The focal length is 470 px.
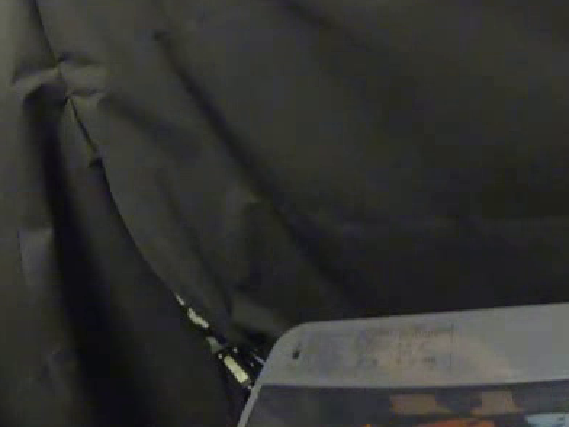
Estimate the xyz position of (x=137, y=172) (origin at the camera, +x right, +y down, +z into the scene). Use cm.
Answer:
(-24.2, -7.3, 71.3)

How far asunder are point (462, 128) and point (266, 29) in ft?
0.958

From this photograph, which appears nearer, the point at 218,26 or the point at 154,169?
the point at 218,26

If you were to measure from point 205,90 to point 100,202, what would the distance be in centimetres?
25.6

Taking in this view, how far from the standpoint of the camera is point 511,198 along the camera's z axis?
523 millimetres

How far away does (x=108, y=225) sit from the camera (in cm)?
72.9

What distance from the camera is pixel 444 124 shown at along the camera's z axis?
1.695 ft

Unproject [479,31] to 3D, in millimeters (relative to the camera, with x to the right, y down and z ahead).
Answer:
(191, -231, 440)

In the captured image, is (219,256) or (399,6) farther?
(219,256)

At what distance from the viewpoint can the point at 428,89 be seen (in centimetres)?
50.5

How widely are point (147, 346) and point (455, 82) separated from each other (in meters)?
0.694

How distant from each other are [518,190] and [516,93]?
5.55 inches

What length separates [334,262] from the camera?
2.344ft

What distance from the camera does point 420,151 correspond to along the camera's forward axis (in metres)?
0.551

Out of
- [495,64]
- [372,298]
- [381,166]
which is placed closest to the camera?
[495,64]

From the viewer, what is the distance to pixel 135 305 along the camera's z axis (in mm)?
774

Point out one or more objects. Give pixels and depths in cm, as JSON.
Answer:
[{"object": "black cloth booth wall", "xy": [163, 140], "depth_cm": 70.8}]

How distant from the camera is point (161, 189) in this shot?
73.0 centimetres
